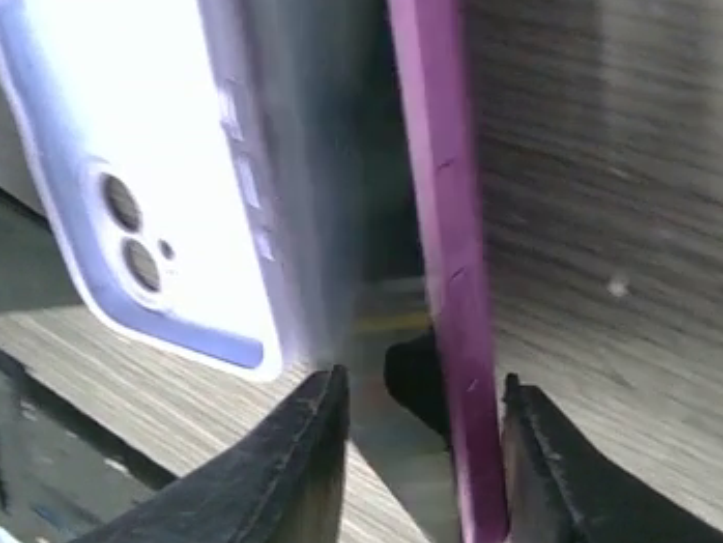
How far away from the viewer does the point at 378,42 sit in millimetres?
147

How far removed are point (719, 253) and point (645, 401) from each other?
0.032 m

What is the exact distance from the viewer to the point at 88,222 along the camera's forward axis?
9.46 inches

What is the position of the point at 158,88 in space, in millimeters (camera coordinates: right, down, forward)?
(-44, -40, 202)

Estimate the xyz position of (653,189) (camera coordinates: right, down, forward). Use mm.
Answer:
(44, -12, 131)

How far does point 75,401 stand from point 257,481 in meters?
0.236

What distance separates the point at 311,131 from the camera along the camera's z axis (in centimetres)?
16.3

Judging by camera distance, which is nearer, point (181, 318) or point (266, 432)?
point (266, 432)

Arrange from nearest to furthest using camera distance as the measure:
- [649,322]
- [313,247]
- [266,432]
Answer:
[266,432], [649,322], [313,247]

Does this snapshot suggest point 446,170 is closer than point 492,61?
Yes

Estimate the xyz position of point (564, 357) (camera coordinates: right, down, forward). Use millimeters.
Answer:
(36, 15, 157)

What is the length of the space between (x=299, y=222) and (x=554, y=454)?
0.278 ft

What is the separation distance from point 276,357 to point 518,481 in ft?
0.286

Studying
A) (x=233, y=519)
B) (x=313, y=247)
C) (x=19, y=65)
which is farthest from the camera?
(x=19, y=65)

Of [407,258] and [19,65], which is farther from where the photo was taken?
[19,65]

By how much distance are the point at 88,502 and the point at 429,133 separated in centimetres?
27.7

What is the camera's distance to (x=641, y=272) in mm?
138

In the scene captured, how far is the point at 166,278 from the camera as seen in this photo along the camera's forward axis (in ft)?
0.770

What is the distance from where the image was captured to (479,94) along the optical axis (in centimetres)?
14.5

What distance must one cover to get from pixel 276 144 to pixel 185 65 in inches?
1.36

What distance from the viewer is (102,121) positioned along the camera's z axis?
0.223m

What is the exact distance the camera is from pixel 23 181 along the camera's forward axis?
270mm

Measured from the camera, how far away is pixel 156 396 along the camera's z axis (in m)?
0.272
